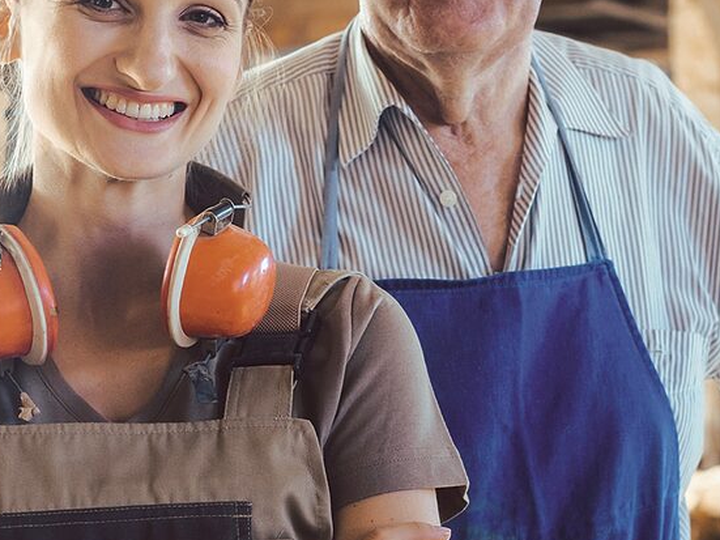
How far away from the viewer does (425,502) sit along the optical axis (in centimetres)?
157

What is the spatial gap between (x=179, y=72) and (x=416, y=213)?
1.77ft

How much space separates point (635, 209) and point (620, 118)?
0.12 meters

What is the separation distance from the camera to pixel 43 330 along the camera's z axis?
1.52m

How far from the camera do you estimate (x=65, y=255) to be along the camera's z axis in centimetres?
164

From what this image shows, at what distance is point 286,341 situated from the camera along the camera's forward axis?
158cm

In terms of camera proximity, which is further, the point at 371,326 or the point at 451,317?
the point at 451,317

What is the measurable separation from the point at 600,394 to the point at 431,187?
283mm

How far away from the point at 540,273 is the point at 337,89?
0.30 meters

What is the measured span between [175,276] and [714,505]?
4679 mm

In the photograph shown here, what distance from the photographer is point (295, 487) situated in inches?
60.1

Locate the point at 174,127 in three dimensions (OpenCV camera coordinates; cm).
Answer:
(-15, -12, 160)

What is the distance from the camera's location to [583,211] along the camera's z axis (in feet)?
7.08

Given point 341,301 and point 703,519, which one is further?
point 703,519

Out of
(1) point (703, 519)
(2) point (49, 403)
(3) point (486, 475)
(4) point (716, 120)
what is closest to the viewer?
(2) point (49, 403)

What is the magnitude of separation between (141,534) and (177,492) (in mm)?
42

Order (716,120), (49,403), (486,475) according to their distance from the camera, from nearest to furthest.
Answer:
(49,403)
(486,475)
(716,120)

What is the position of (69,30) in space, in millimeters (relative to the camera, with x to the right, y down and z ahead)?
(-235, -193, 1576)

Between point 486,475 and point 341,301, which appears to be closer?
point 341,301

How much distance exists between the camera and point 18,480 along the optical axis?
1.49 metres

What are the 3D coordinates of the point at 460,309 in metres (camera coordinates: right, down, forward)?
(0.10, 0.04, 1.99)

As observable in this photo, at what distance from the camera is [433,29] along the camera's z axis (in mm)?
2001

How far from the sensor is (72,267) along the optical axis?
1.64 metres
